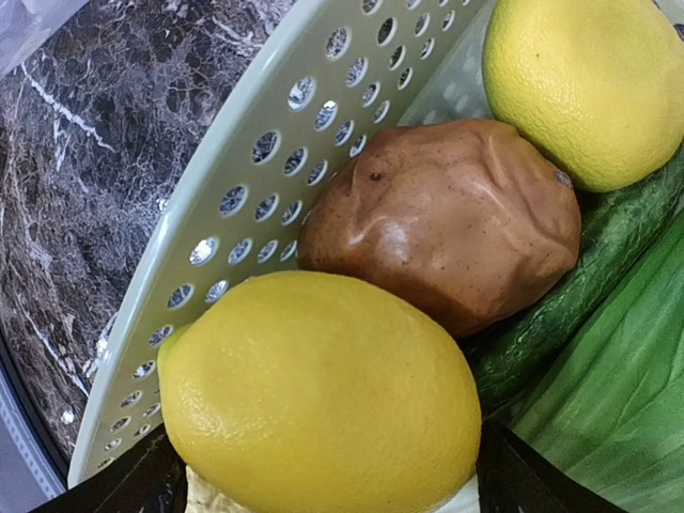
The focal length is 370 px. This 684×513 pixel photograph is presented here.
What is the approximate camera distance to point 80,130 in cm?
20.1

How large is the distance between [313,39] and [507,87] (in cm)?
5.6

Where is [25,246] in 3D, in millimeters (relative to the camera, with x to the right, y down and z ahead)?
(-255, -9, 230)

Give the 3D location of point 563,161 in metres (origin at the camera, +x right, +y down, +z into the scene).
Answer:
(0.066, -0.027, 0.088)

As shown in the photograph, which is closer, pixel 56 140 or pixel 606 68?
pixel 606 68

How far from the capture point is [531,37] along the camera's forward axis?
0.074 meters

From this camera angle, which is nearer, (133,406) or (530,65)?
(530,65)

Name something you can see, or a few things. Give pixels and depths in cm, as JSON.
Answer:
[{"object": "green cabbage", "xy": [631, 406], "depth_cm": 6.7}, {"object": "yellow lemon", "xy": [321, 395], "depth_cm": 6.2}, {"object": "basket wall", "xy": [241, 187], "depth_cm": 8.4}]

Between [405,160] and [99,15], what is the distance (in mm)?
274

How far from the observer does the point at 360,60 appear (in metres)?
0.086

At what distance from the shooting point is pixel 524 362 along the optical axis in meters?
0.098

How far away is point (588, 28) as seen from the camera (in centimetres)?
6.7

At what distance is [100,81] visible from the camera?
0.194 metres

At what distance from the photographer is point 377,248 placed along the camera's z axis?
8.8 centimetres

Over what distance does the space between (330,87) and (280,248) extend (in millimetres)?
56

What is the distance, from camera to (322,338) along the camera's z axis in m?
0.066

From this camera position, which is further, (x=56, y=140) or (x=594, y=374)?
(x=56, y=140)

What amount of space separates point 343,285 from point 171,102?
16.1cm
